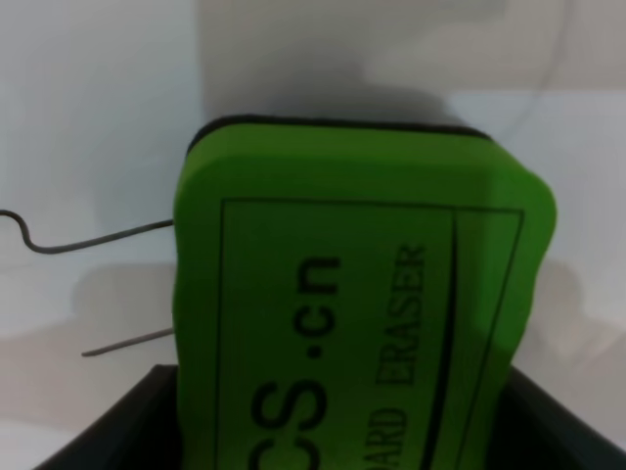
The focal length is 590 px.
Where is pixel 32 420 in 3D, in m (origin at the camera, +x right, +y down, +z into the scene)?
(-0.073, 0.049, 0.156)

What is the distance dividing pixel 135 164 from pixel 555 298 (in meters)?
0.101

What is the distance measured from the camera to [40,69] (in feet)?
0.385

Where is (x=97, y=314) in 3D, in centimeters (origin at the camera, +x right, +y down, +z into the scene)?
(-5.1, 2.0, 14.2)

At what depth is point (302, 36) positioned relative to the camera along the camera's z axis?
0.378ft

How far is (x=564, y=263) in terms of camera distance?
0.138m

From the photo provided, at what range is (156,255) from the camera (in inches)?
5.34

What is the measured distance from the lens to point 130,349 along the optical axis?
14.7 centimetres

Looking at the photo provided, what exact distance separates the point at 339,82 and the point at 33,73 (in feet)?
0.197

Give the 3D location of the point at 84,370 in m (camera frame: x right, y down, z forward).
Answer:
(-0.057, 0.035, 0.149)

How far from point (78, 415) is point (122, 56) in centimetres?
9.3

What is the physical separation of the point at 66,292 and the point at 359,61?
0.278 feet

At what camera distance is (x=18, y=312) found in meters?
0.142

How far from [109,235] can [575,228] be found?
0.104m

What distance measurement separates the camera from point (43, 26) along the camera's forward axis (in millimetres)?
114

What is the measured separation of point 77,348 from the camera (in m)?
0.146

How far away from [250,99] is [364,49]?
0.025m

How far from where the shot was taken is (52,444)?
0.524 ft
